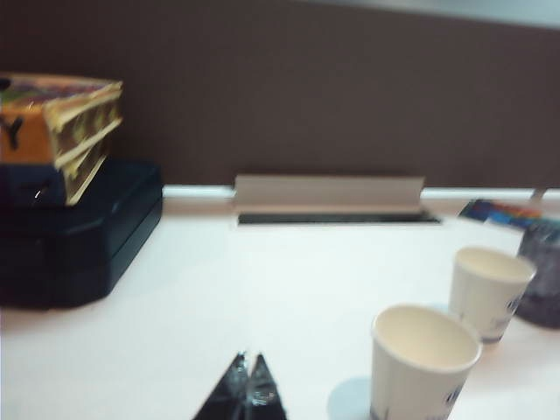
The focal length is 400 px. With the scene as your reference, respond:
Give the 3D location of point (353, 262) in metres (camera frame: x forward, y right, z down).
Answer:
(0.558, 0.092, 0.072)

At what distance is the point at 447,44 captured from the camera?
2.359ft

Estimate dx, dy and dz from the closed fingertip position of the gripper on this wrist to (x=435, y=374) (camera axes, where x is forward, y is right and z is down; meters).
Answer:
(0.157, 0.103, 0.065)

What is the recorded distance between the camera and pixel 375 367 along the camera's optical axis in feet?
0.947

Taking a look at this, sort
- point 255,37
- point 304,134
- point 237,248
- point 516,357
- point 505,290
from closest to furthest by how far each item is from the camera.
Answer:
point 505,290 < point 516,357 < point 237,248 < point 255,37 < point 304,134

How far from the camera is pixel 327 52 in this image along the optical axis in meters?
0.686

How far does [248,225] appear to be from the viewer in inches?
25.58

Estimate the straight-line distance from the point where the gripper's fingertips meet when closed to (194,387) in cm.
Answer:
27.2

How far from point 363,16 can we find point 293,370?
0.580 metres

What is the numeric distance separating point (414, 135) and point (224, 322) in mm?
550

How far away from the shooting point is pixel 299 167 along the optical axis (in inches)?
30.01

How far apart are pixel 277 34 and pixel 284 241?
0.343 meters

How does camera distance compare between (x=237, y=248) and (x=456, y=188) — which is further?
(x=456, y=188)

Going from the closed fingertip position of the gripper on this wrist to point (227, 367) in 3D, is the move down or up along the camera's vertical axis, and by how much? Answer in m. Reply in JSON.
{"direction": "down", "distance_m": 0.102}

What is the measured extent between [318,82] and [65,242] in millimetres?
489

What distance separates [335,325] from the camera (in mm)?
425

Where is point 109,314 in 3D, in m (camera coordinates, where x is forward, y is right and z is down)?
(0.414, -0.184, 0.108)

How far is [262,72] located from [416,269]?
408 mm

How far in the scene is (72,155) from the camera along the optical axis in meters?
0.431

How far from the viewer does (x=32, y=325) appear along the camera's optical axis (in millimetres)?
388

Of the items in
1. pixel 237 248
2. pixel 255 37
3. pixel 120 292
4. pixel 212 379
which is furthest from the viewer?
pixel 255 37

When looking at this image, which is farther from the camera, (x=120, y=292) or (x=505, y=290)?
(x=120, y=292)

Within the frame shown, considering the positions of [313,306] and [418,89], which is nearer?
[313,306]

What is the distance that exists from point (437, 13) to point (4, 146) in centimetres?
67.7

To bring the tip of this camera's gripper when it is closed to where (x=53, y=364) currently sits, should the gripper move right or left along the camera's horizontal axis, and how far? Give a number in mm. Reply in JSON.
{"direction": "left", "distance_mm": 193}

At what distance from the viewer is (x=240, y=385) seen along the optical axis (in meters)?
0.086

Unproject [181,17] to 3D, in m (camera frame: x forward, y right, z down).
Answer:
(0.622, -0.165, -0.301)
